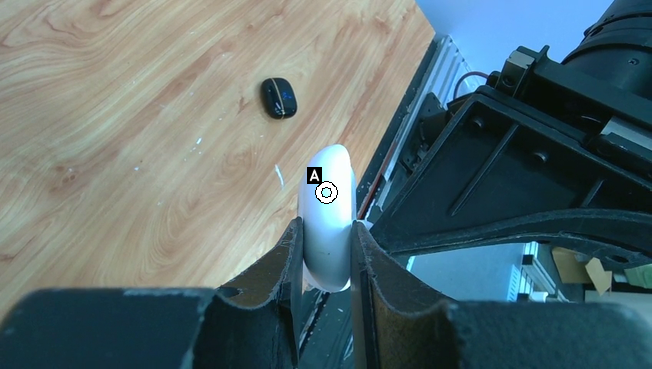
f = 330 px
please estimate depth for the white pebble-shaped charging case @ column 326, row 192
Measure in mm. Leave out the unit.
138
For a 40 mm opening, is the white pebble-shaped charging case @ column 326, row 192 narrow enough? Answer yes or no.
yes
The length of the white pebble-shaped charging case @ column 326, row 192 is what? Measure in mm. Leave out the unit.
64
